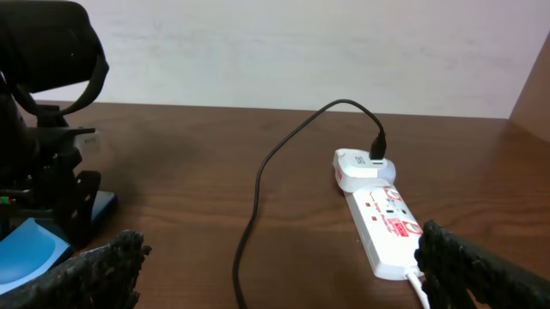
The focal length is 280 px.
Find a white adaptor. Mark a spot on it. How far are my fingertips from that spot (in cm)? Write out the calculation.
Where the fingertips would meet: pixel (271, 255), depth ≈ 9.5 cm
White adaptor: pixel (390, 231), depth ≈ 29.1 cm
Ahead = object depth − fingertip depth = 29.1 − 9.5 = 19.6 cm
Right of the fingertips ≈ 12.4 cm
Down from the fingertips ≈ 4.7 cm
Distance = √(ahead² + right² + down²) = √(19.6² + 12.4² + 4.7²) = 23.7 cm
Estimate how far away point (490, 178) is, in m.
0.426
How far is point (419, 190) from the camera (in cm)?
39.5
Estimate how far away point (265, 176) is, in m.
0.414
